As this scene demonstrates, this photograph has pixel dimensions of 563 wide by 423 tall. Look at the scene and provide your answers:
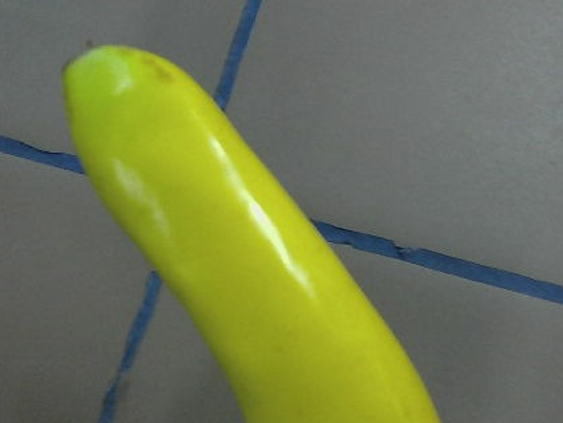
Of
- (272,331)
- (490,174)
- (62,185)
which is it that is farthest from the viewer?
(62,185)

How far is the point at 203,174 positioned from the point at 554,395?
0.265 meters

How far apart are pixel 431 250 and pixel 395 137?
0.237 feet

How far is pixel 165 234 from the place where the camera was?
0.138 m

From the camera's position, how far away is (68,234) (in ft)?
1.225

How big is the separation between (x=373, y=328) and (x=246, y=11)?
31.6 centimetres

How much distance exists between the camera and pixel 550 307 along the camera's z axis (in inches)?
13.14

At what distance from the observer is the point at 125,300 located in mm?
359

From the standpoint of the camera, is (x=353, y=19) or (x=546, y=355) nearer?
(x=546, y=355)

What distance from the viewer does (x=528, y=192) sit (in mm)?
352

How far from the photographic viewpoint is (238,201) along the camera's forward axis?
137 millimetres

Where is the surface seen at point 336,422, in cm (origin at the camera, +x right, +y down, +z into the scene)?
(1.1, 4.1, 12.2)

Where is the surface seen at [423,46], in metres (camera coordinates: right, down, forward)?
(0.090, -0.105, 0.384)

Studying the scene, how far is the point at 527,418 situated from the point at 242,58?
267mm

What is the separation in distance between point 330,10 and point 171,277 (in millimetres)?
302

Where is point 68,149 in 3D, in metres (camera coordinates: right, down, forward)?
(-0.131, -0.039, 0.389)

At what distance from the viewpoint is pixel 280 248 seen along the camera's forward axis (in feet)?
0.439

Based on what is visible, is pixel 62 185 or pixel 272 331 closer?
pixel 272 331

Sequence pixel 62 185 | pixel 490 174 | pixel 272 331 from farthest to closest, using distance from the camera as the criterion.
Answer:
pixel 62 185 → pixel 490 174 → pixel 272 331

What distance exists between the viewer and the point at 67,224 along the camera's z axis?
0.375 m

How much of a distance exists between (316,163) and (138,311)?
0.133 metres

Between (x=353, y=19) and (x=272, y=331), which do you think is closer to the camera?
(x=272, y=331)

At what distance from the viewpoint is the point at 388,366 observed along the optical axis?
128 mm
